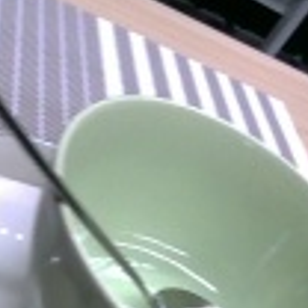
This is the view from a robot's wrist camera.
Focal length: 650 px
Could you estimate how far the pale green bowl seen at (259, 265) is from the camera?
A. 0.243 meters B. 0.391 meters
A

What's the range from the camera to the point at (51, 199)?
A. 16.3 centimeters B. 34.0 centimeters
A

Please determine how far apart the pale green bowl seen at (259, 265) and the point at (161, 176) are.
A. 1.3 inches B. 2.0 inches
B

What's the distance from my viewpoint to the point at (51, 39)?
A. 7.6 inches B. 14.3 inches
B

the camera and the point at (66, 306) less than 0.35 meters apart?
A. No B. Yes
B

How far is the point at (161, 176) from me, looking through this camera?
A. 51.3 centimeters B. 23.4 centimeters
B

